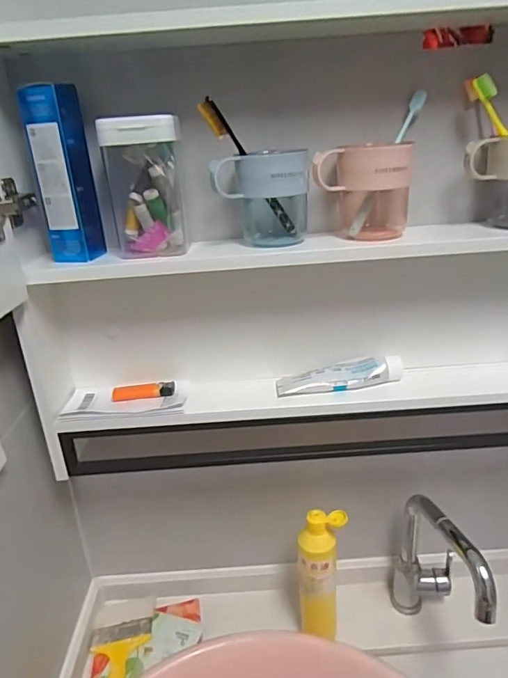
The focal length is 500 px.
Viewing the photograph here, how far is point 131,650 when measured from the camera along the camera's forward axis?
29.73 inches

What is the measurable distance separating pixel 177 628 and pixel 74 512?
0.799 feet

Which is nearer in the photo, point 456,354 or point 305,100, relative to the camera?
point 305,100

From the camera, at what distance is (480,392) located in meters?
0.66

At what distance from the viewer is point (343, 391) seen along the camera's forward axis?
64.9 centimetres

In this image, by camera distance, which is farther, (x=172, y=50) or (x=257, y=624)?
(x=257, y=624)

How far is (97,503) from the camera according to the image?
2.614 ft

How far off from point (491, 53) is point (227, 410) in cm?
52.6

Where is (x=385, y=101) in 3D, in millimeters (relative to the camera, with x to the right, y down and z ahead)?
(161, -289, 606)

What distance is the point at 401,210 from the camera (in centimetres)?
58.2

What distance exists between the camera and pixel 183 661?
21.02 inches

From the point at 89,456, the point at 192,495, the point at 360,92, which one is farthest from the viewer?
the point at 192,495

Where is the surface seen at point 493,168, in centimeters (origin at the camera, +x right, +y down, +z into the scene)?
(27.5, -19.7, 57.3)

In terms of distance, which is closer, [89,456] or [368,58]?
[368,58]

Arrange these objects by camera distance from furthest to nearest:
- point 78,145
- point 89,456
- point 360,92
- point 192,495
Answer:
point 192,495
point 89,456
point 360,92
point 78,145

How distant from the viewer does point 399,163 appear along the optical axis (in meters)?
0.53

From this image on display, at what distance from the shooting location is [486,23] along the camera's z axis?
0.56 meters

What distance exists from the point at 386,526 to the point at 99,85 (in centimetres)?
79.3

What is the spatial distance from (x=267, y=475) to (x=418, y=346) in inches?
13.55

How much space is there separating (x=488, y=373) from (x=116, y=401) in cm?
49.4

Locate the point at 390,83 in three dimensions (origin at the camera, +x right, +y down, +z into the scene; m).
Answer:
(0.163, -0.305, 0.595)

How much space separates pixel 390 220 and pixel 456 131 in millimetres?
141

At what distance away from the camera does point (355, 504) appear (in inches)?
34.58
